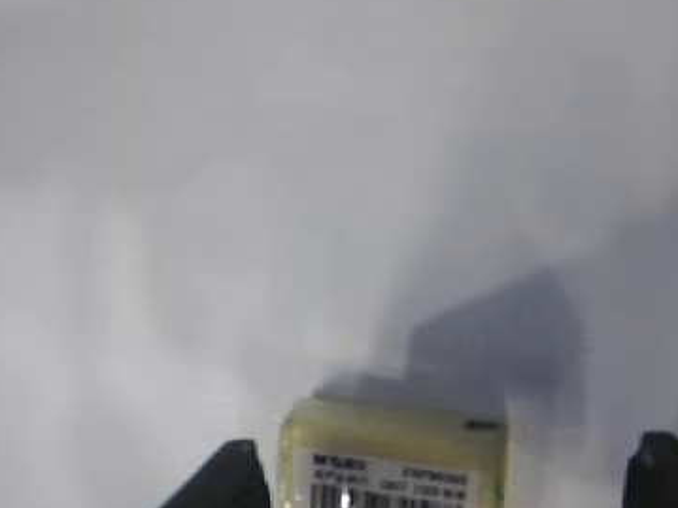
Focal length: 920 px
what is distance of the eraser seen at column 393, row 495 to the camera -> 0.131 m
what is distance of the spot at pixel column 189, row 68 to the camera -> 0.139 m
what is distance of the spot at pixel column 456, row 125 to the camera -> 0.128 m
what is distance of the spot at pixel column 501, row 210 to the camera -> 0.128 m
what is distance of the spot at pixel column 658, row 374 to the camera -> 0.126 m
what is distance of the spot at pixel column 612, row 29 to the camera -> 0.118 m
